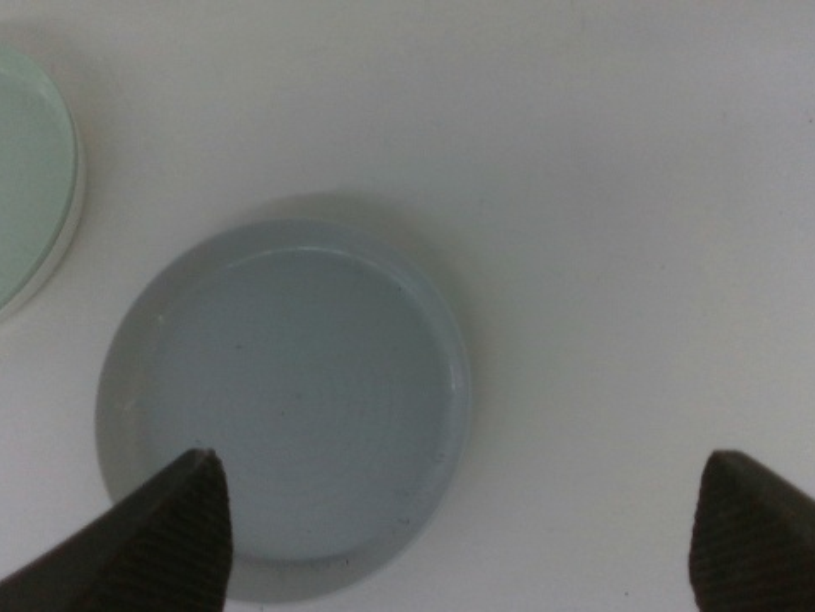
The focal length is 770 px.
1. whats the distance to the white bowl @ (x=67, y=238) from the gripper fingers
A) 36.2 cm
B) 6.8 cm
C) 11.8 cm
D) 20.7 cm
A
